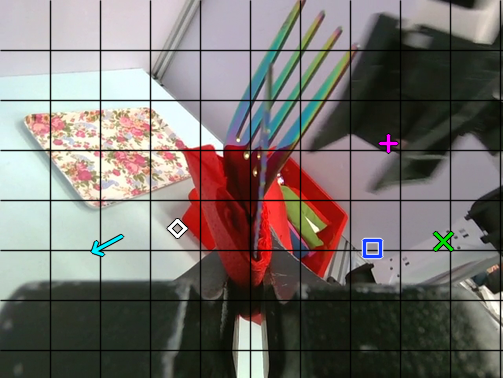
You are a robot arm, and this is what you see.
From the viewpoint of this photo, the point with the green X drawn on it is 52.3 centimetres away.
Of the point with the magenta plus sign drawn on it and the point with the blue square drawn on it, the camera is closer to the point with the magenta plus sign drawn on it.
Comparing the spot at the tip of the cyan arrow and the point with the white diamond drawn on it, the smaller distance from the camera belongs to the spot at the tip of the cyan arrow.
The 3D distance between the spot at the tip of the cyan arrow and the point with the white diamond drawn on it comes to 15.7 centimetres.
